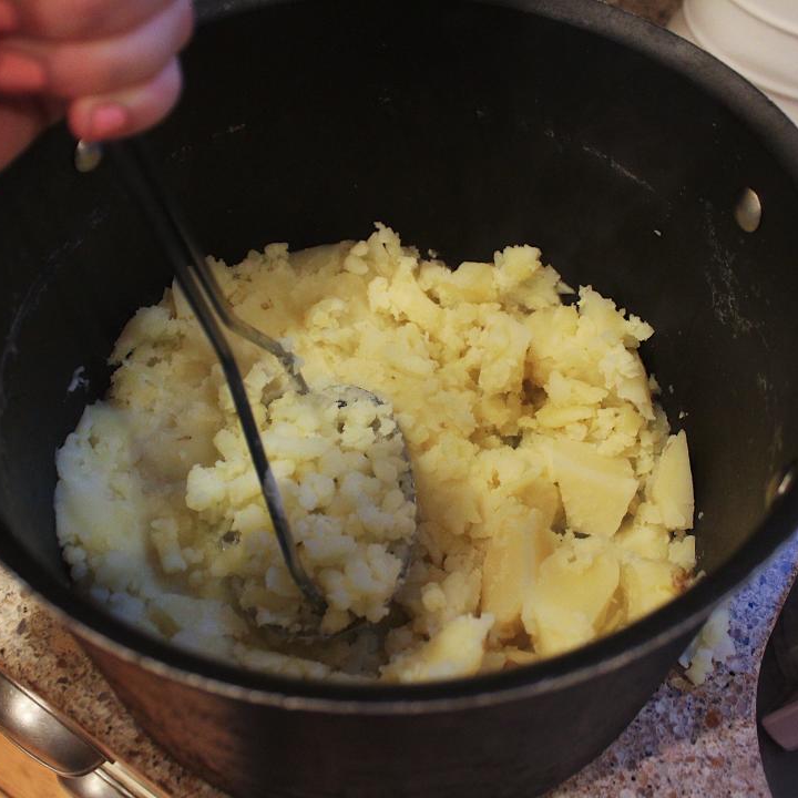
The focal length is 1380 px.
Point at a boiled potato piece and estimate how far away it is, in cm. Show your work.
Location: (571, 596)
Edge pixels: (539, 653), (603, 541)
Size in the image = sqrt((603 - 539)^2 + (653 - 541)^2) = 129 px
Physical size ≈ 4.5 cm
Depth = focal length * physical size / size in the image = 1380 * 4.5 / 129 = 48.1 cm
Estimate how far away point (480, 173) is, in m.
0.575
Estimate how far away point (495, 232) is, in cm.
59.4
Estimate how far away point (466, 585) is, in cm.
50.1
